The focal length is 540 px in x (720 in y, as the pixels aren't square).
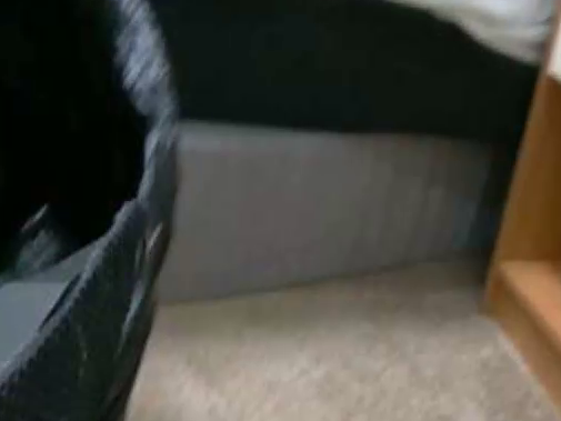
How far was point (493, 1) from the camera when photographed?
0.567 meters

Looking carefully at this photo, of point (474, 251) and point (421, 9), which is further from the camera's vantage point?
point (474, 251)

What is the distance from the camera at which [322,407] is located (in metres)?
0.576

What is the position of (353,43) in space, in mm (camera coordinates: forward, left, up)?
(602, -83, 138)

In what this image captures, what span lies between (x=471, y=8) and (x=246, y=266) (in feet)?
1.145

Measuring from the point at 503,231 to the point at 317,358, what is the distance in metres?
0.280

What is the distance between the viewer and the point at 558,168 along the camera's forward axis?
0.660m

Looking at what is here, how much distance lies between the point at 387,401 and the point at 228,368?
0.592ft

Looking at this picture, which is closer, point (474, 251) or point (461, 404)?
point (461, 404)

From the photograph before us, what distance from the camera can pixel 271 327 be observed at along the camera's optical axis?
2.181ft

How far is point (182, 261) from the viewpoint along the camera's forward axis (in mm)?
655

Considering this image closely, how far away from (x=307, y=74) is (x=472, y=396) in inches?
13.31

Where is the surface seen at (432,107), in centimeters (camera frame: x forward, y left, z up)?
(65.7, -18.9, 9.5)

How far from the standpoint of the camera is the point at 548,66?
0.600 metres

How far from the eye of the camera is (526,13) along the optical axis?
58.3 centimetres

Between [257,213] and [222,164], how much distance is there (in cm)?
6.9

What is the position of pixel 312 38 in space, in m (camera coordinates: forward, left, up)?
(0.590, -0.036, 0.138)

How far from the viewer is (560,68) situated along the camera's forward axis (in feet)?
1.914

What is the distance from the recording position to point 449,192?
75.0 centimetres

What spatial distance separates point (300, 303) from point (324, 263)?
0.057m
